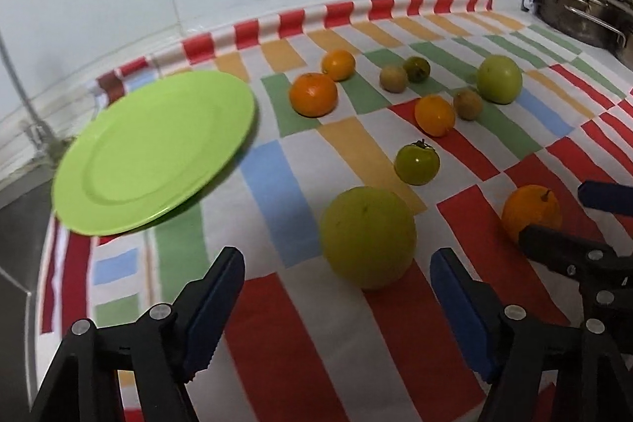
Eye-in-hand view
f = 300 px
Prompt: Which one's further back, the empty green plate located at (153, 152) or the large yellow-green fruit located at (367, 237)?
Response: The empty green plate lies farther out.

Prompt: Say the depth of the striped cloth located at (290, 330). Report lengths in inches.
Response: The striped cloth located at (290, 330) sits about 5.5 in away.

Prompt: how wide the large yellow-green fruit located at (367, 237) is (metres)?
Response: About 0.046 m, judging by the image.

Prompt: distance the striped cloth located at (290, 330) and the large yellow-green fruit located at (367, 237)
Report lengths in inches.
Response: Roughly 2.6 in.

